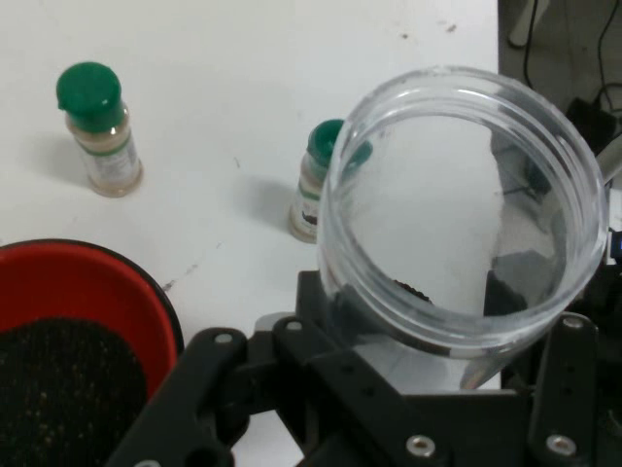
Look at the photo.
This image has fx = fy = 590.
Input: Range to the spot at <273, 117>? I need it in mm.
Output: 477
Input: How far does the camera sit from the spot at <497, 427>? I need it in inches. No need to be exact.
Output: 4
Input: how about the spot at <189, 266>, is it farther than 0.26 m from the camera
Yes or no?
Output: Yes.
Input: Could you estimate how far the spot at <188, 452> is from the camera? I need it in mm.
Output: 99
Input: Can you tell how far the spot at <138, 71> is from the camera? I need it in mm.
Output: 479
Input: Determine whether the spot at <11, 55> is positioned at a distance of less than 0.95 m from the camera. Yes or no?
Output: Yes.
